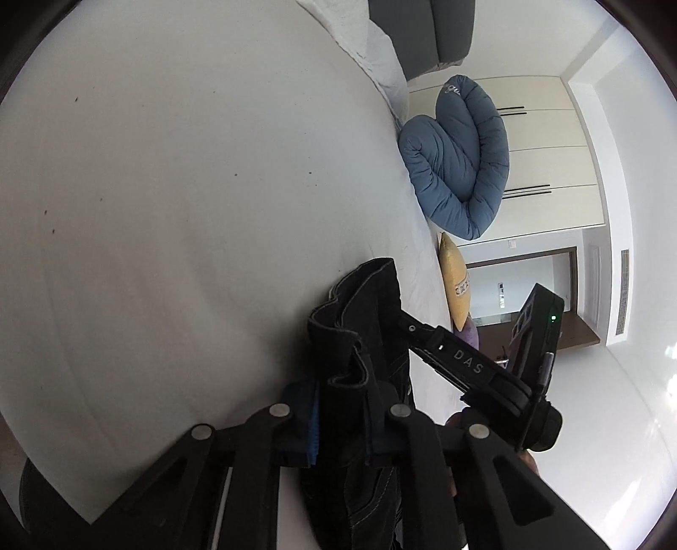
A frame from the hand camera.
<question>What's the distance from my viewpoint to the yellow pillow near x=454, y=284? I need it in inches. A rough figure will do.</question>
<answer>42 in</answer>
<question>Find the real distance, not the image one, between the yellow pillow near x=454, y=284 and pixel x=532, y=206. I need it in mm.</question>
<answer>1629 mm</answer>
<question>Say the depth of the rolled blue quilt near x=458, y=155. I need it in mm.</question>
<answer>708 mm</answer>
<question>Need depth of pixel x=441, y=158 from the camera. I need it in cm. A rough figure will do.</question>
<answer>72 cm</answer>
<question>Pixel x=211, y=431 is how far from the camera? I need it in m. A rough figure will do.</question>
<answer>0.07 m</answer>
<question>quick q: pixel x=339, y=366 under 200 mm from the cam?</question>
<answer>Yes</answer>
